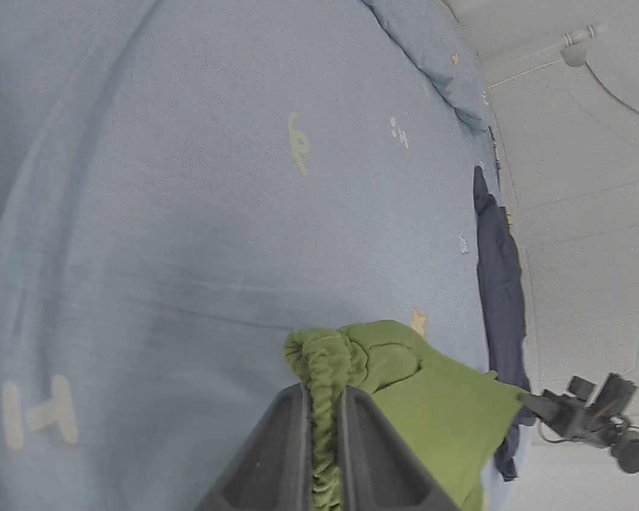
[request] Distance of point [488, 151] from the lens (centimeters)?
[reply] Around 87.8 cm
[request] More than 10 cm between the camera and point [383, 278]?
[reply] Yes
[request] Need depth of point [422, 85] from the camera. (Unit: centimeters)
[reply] Around 51.2 cm
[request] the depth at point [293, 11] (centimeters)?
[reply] Around 25.0 cm
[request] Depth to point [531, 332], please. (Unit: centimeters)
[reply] Around 83.5 cm
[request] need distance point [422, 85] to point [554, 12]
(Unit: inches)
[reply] Around 46.2 in
